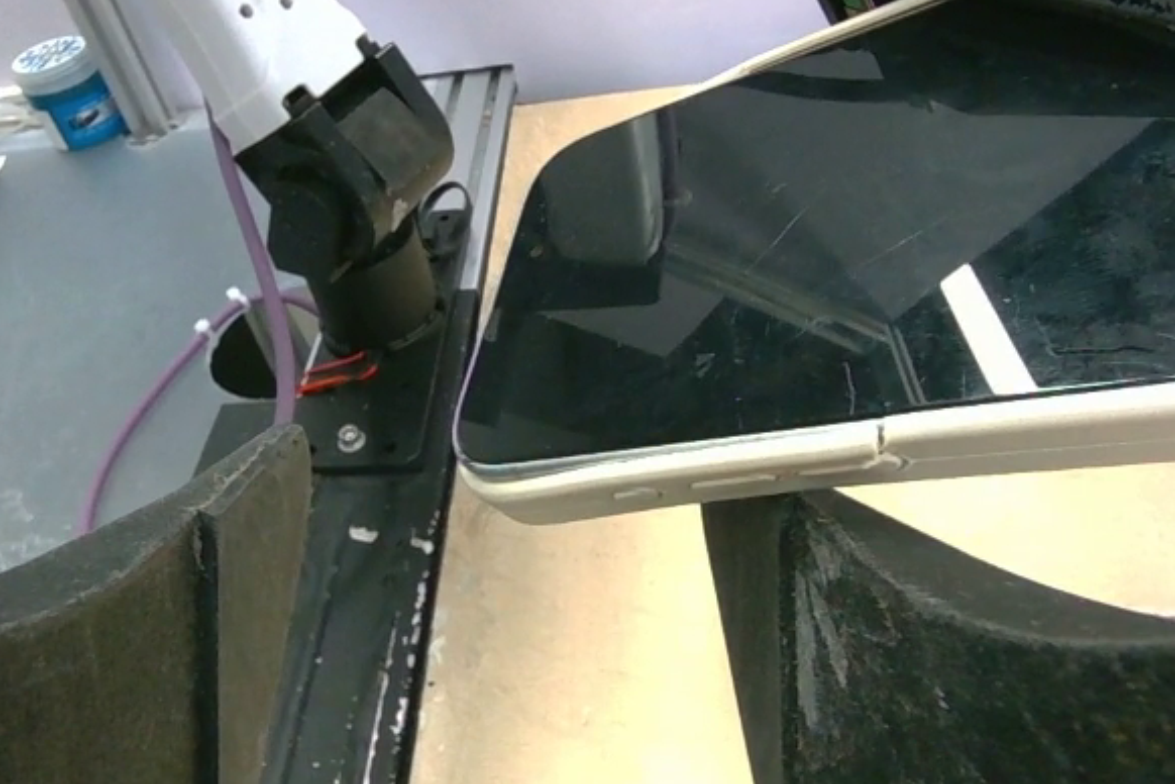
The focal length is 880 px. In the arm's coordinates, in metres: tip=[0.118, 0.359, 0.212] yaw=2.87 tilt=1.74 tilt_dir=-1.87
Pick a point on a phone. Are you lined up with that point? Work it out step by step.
Phone: pixel (964, 253)
Where the gripper would land, going straight down: (503, 439)
Error right in the picture: about 0.062 m
Error up in the picture: about -0.020 m (as if seen from straight overhead; perspective puts the point's pixel above the landing spot)
Picture right, in the arm's axes = (cos(yaw), sin(yaw)) = (cos(2.87), sin(2.87)) = (-0.963, 0.268)
Picture up, in the arm's axes = (-sin(yaw), cos(yaw)) = (-0.268, -0.963)
Move = error right * picture right + error up * picture up = 0.062 * (-0.963, 0.268) + (-0.020) * (-0.268, -0.963) = (-0.054, 0.036) m
New position = tip + move = (0.118, 0.359) + (-0.054, 0.036) = (0.064, 0.395) m
Distance to move = sqrt((-0.054)^2 + 0.036^2) = 0.065 m
Lined up (within 0.02 m)? 0.065 >= 0.02, so no
